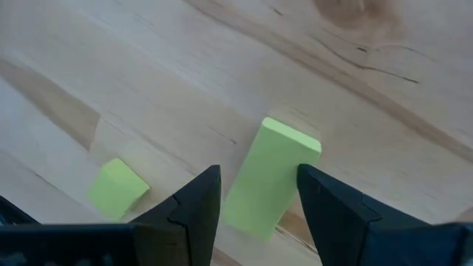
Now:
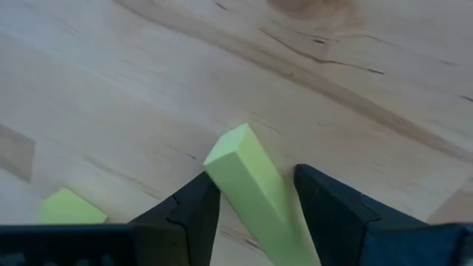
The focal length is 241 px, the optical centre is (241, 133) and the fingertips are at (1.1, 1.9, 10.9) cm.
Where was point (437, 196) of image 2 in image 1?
[461, 203]
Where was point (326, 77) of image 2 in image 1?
[364, 81]
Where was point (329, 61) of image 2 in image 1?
[368, 68]
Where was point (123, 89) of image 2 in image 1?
[182, 77]
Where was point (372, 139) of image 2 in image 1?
[401, 142]
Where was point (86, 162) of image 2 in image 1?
[139, 138]
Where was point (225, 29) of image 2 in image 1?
[279, 33]
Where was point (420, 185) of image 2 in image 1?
[445, 192]
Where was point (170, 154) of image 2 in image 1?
[212, 137]
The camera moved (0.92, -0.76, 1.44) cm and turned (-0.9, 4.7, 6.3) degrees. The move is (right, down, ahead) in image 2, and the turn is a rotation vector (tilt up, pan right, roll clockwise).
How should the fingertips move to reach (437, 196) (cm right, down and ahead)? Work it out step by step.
Match in image 1: (461, 203)
Lens distortion: small
Without the rotation = (461, 203) rotated by (0.9, -4.7, -6.3) degrees = (432, 173)
Parallax in y = 173 - 196 = -23 px
Pixels from centre = 173 - 133 = 40 px
Depth = (focal length · move down - pixels from centre · move ahead) / parallax = (241 · (-0.76) - 40 · 1.44) / (-23) = (-183.16 - 57.6) / (-23) = -240.76 / (-23) = 10.5 cm
Right of the camera ≈ 8.7 cm
Down from the camera ≈ 2.8 cm
From the fingertips = (right, down, depth) - fingertips = (8.7, 2.8, 10.5) - (1.1, 1.9, 10.9) = (7.6, 0.9, -0.4) cm
Between the fingers? no
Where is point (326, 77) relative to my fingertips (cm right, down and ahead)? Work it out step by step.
Match in image 1: (364, 81)
Lens distortion: small, but there's too little parallax to triangulate reliably
Estimated depth ≈ 9.6 cm
Right of the camera = (x - centre x) · depth / focal length = (326 - 241) · 9.6 / 241 = 3.4 cm
Down from the camera = (y - centre y) · depth / focal length = (77 - 133) · 9.6 / 241 = -2.2 cm
From the fingertips = (right, down, depth) - fingertips = (3.4, -2.2, 9.6) - (1.1, 1.9, 10.9) = (2.3, -4.1, -1.3) cm
Between the fingers? no
